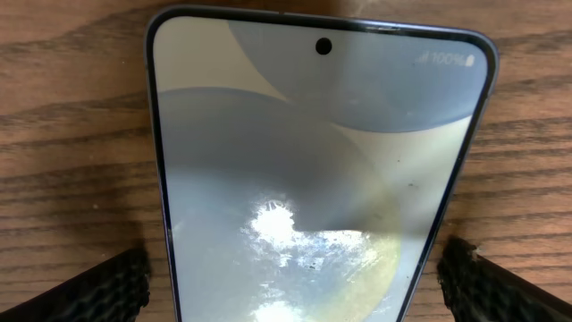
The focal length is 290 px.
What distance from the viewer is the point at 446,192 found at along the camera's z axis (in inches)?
2.96

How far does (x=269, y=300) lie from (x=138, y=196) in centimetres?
5.3

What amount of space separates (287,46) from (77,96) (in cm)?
5.5

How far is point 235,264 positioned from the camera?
0.288 ft

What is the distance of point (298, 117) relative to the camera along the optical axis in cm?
6.8

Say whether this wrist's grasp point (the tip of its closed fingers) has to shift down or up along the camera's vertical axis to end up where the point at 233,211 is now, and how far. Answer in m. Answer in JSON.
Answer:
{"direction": "up", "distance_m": 0.020}

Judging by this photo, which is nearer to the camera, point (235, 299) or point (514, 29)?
point (514, 29)

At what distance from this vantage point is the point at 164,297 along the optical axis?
4.09 inches

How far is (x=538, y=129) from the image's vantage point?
7.6cm

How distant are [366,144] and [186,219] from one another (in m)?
0.053

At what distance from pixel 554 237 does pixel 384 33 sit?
0.291ft

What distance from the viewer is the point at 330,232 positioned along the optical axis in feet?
0.269

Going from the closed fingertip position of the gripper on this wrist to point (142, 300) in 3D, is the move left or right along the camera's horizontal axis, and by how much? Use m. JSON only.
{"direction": "left", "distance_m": 0.045}

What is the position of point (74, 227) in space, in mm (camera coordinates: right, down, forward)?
(-67, 21, 91)

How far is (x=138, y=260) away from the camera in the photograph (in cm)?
8.8

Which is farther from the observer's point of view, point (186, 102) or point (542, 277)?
point (542, 277)

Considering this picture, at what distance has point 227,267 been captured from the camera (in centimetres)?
8.8

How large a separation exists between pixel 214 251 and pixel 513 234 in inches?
3.69

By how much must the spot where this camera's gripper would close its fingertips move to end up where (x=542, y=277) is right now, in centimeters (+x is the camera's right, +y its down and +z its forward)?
(8.9, 0.6, 0.4)

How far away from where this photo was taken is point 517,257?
95 mm

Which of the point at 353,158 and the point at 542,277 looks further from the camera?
the point at 542,277

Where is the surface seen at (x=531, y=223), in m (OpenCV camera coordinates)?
(0.076, 0.019, 0.090)

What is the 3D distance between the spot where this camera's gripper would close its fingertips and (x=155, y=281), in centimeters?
4.6

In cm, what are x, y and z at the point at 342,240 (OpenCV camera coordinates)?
(1.6, 2.2, 8.3)

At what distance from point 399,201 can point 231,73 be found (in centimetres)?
5.3
